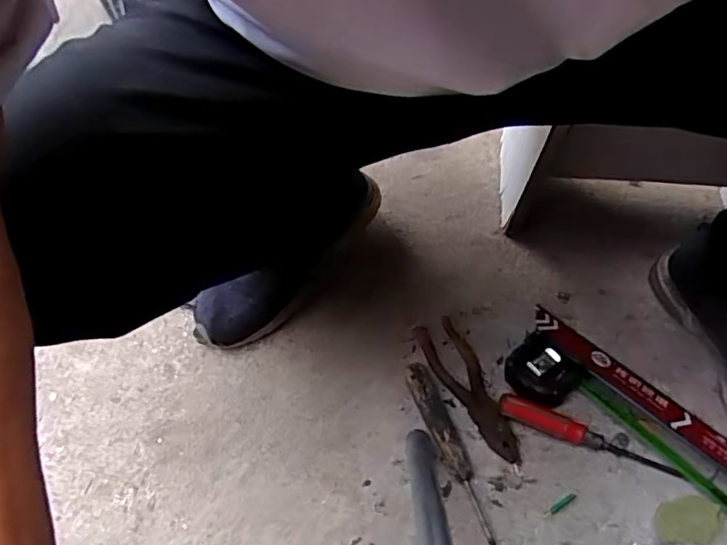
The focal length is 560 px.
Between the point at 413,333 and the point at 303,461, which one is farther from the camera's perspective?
the point at 413,333

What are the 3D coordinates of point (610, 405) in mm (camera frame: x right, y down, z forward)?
(264, 142, 601)

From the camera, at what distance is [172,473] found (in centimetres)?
57.9

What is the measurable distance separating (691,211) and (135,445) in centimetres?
76.4

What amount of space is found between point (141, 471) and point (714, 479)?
0.577 m

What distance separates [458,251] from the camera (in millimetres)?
736

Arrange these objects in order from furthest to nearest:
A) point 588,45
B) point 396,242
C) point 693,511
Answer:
point 396,242 > point 693,511 > point 588,45

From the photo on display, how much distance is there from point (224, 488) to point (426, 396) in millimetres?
226

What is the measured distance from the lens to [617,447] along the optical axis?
1.922 ft

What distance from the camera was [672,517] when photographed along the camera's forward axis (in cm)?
54.2

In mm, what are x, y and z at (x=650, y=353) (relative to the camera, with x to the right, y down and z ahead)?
(331, 94, 649)

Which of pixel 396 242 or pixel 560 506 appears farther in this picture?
pixel 396 242

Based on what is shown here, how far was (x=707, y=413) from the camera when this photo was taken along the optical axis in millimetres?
604

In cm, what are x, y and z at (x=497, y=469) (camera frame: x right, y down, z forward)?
(13.7, 20.1, 57.2)

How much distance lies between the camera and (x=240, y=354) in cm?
65.1

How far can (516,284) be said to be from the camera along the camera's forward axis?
702 millimetres

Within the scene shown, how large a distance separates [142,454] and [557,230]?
568 mm

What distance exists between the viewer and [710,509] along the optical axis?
1.763 feet

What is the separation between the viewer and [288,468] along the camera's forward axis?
0.578m

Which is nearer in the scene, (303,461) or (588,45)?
(588,45)

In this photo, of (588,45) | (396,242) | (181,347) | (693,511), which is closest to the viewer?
(588,45)

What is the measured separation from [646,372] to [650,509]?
0.154m

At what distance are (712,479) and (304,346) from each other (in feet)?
1.451
